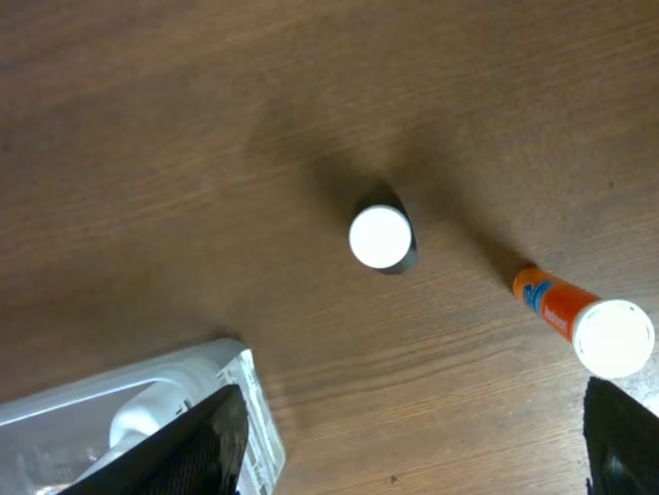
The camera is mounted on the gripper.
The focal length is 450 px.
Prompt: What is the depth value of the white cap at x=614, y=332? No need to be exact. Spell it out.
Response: nineteen centimetres

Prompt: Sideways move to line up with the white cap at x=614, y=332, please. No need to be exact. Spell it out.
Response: nine centimetres right

